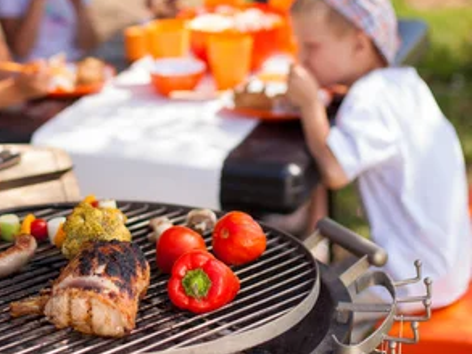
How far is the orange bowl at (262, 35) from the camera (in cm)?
366.6
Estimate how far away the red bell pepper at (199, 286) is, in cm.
206.8
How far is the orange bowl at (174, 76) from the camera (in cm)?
341.0
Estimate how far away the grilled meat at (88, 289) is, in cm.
199.1
